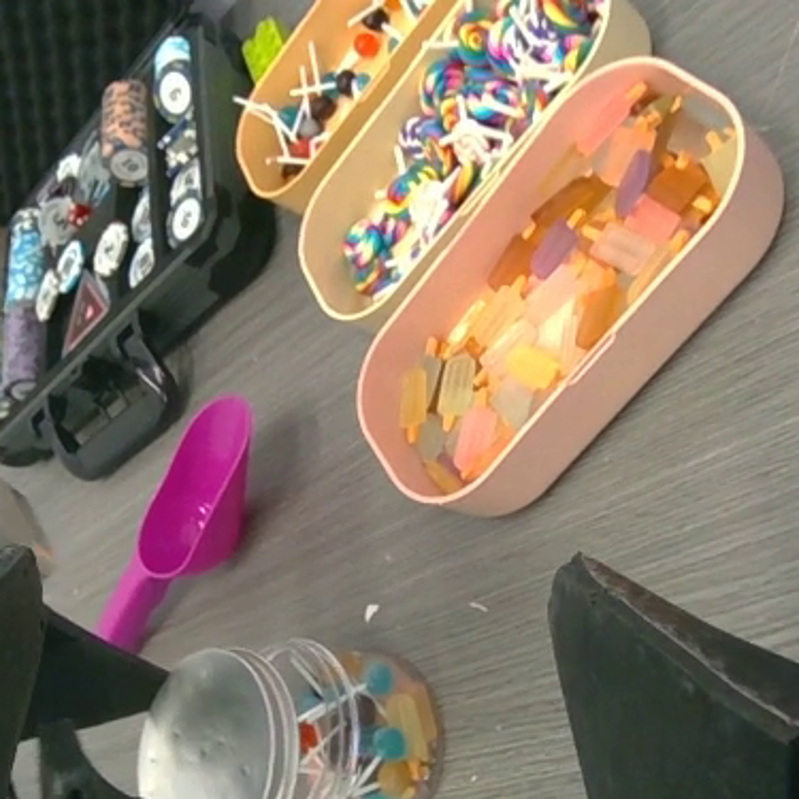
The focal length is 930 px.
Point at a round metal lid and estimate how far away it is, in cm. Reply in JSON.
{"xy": [207, 731], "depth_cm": 36.0}
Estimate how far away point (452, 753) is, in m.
0.389
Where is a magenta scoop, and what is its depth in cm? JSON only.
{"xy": [188, 535], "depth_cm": 54.0}
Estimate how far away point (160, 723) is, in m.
0.375
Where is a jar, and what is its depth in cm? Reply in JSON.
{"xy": [288, 748], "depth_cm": 34.7}
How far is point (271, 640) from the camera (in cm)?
49.7
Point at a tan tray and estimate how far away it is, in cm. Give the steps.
Location: (710, 265)
Edges: (396, 487), (728, 100)
Apparent size = √((728 − 396)² + (487 − 100)²) = 510 px
True size ≈ 19.0 cm
Depth = focal length × true size ÷ apparent size = 930 × 19.0 ÷ 510 = 34.6 cm
